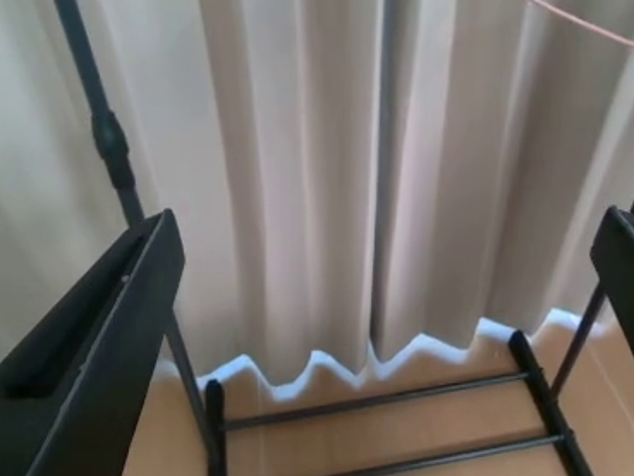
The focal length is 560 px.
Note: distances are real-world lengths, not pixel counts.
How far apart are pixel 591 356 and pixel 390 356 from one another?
517 mm

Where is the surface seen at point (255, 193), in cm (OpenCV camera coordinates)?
(-10.2, -7.5, 95.2)

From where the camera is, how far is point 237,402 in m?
1.336

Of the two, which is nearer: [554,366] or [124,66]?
[124,66]

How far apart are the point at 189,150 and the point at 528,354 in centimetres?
94.8

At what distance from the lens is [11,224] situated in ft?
3.136

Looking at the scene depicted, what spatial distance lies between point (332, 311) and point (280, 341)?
0.430 feet

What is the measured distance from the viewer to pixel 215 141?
36.60 inches

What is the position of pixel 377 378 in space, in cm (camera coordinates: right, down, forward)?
(14.7, 34.4, 136.5)

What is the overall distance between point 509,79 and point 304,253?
505mm

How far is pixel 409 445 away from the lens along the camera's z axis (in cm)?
123.4

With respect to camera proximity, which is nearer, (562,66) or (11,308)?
(562,66)

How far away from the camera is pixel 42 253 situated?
1.021 meters

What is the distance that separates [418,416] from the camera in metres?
1.286

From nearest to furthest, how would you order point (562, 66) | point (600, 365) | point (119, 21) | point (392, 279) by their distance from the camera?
1. point (119, 21)
2. point (562, 66)
3. point (392, 279)
4. point (600, 365)

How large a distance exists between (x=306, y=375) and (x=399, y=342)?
0.242m

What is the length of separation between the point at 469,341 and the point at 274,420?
0.512 meters

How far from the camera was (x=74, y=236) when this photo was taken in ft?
3.419

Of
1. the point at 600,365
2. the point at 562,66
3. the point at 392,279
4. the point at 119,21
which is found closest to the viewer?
the point at 119,21

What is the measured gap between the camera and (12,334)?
122.2cm

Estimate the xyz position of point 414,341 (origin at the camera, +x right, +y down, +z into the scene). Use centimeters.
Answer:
(25.1, 26.4, 142.9)

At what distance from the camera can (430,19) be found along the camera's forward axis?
80.5cm
